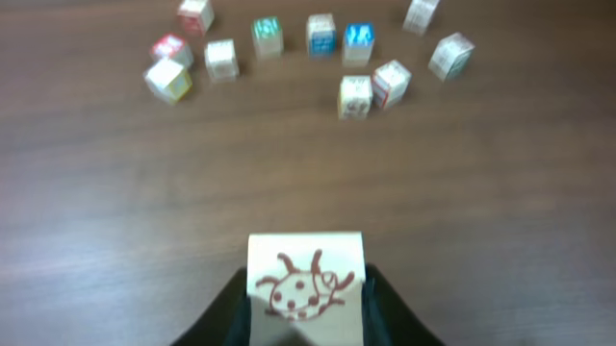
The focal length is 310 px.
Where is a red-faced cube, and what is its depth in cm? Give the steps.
Pixel: (195, 24)
Edge pixels: (179, 17), (213, 17)
Apparent span = 213 - 179 = 34 px
True span ≈ 4.2 cm
Depth = focal length · true span / apparent span = 310 · 4.2 / 34 = 38.3 cm
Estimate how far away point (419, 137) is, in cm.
34.2
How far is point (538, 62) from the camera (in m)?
0.400
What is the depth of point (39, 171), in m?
0.316
